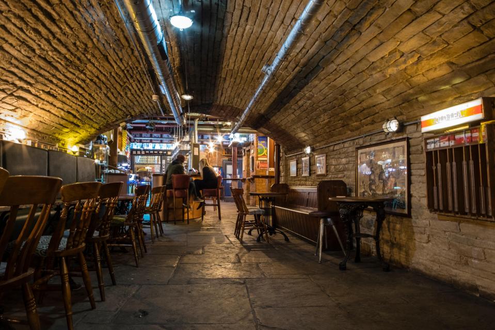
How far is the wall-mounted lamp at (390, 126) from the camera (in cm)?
414.5
